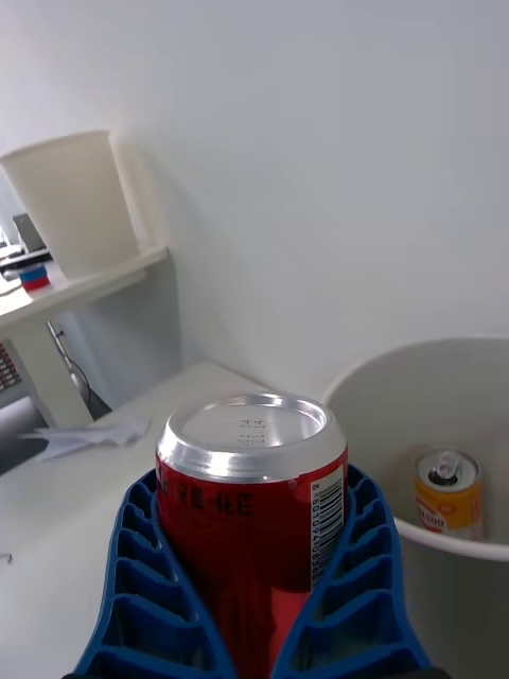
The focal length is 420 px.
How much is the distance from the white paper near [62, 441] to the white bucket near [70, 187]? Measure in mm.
474
